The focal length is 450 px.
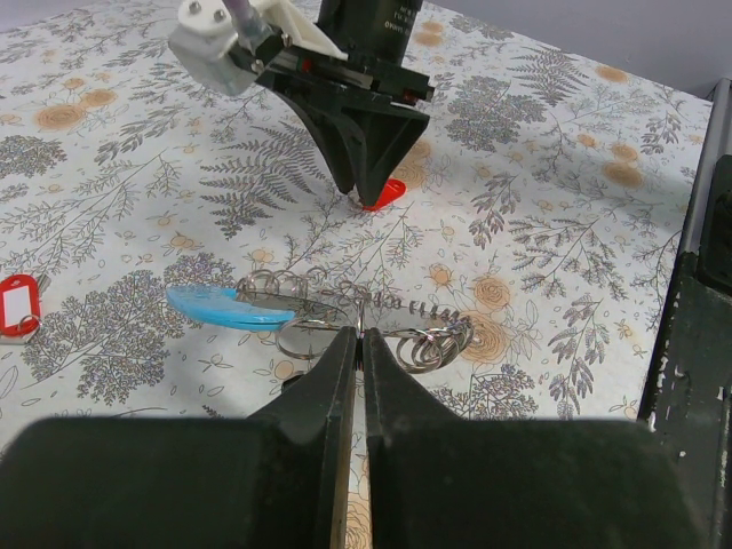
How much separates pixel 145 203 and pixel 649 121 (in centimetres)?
52.7

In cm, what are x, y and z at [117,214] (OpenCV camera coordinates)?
(-19.0, -5.0, 33.3)

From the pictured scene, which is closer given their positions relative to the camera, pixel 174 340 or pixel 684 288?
pixel 174 340

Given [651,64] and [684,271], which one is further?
[651,64]

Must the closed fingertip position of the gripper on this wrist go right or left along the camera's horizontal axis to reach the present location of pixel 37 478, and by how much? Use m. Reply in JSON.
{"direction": "left", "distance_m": 0.020}

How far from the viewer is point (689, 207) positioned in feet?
1.345

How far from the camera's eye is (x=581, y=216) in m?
0.384

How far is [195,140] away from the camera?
1.304 ft

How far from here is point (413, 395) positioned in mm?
89

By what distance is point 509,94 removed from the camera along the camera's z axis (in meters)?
0.503

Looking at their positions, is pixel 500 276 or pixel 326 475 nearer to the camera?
pixel 326 475

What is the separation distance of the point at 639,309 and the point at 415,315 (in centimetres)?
17.1

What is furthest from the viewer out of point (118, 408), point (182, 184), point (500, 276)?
point (182, 184)

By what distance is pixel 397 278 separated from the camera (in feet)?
1.057

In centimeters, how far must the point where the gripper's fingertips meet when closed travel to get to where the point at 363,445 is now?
12.2

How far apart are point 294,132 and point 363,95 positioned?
0.608 ft

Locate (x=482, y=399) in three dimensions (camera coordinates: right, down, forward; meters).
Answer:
(0.069, 0.073, 0.270)

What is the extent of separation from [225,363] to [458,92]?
0.393 m

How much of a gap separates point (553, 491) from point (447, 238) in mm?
329

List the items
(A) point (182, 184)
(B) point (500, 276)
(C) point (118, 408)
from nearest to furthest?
(C) point (118, 408), (B) point (500, 276), (A) point (182, 184)

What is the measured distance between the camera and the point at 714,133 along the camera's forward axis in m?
0.494

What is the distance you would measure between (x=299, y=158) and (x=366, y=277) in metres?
0.144

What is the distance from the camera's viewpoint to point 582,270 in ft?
1.133

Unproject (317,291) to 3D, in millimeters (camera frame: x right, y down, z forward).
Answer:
(-35, 7, 308)

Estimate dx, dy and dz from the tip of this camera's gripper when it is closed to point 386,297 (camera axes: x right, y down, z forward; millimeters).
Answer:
(16, -6, 161)

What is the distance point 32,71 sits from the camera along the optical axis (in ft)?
1.440

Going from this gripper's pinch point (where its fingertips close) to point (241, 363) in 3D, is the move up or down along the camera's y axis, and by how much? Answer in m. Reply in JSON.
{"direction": "down", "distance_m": 0.032}
